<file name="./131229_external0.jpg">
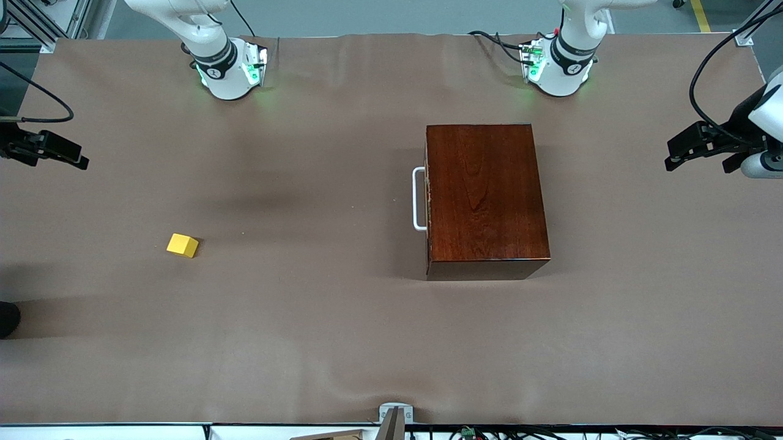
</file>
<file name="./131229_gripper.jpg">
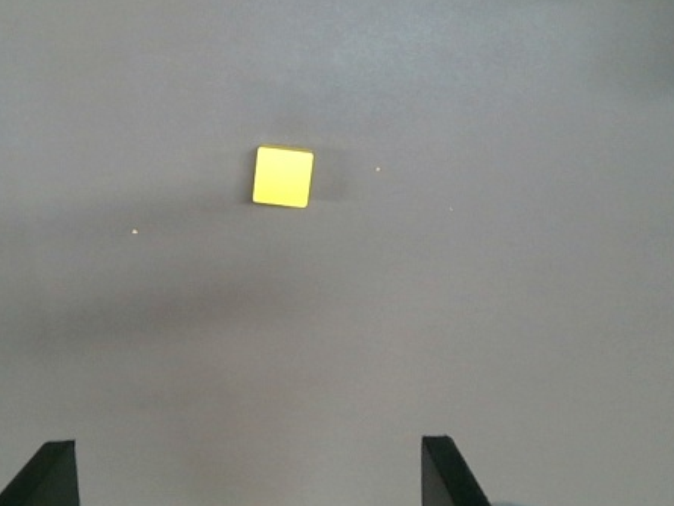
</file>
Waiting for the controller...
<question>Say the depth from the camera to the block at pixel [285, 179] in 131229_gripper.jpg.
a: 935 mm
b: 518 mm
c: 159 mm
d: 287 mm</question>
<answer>b</answer>
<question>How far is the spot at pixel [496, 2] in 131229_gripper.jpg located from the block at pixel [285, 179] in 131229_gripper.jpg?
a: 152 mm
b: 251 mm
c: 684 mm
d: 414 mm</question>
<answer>b</answer>
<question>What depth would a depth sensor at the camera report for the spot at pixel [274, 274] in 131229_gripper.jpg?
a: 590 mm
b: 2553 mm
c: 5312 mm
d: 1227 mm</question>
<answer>a</answer>
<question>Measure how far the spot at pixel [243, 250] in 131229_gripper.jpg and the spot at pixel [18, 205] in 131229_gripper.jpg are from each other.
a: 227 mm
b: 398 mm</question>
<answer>a</answer>
